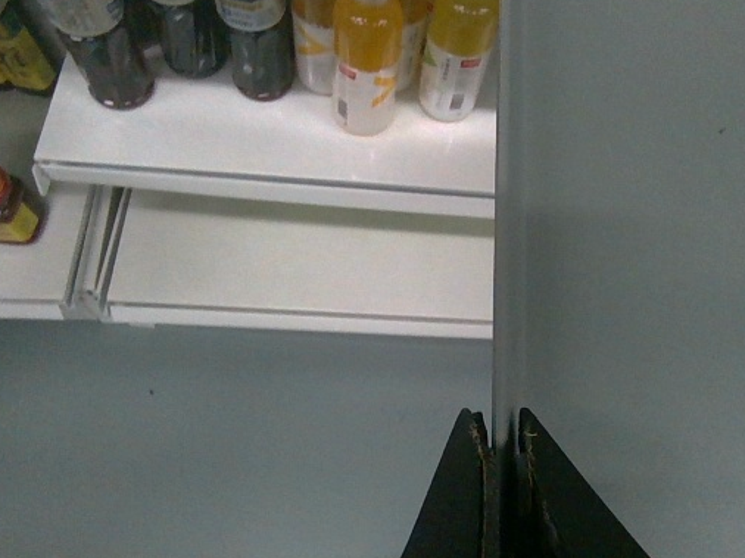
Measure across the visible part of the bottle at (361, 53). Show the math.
Real span ≈ 5.9 cm
Endpoints: (337, 53), (400, 54)
Span in the image = √((400 - 337)² + (54 - 53)²) = 63 px
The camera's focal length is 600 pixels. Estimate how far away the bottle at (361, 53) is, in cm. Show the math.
Distance from the camera = focal length · real span / span in the image = 600 · 5.9 / 63 = 56.2 cm
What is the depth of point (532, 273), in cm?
12.1
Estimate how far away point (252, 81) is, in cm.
61.8
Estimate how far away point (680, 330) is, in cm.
11.2
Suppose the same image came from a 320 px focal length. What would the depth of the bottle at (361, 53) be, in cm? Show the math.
Distance from the camera = focal length · real span / span in the image = 320 · 5.9 / 63 = 30.0 cm
